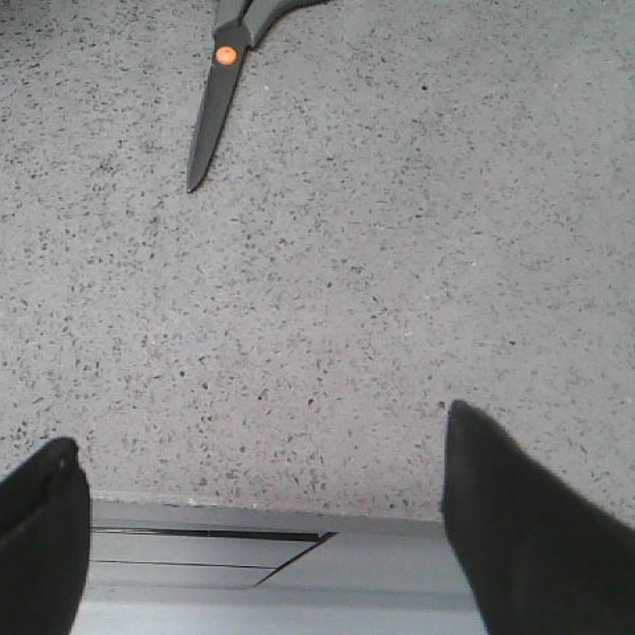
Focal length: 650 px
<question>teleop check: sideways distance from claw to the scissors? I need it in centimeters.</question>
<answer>left: 1.4</answer>
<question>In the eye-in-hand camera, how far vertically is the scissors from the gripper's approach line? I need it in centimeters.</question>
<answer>up: 8.2</answer>
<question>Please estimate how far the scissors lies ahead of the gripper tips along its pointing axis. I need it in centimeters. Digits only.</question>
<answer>26.0</answer>
